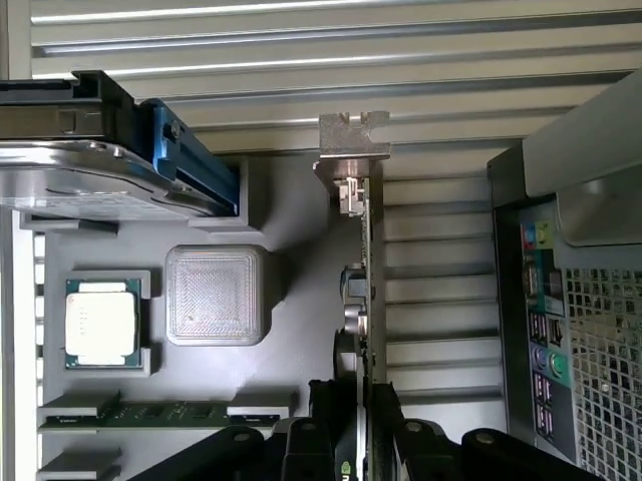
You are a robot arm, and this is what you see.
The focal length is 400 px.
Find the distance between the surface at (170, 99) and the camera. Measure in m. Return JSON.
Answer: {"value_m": 0.262}
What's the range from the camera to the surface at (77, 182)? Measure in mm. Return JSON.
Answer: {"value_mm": 131}
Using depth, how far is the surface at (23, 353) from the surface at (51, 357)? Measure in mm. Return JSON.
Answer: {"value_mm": 24}
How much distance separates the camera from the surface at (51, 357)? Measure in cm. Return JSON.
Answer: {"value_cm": 24.8}
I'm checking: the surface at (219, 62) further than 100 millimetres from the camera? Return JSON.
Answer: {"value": true}
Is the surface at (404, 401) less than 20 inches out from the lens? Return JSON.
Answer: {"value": true}
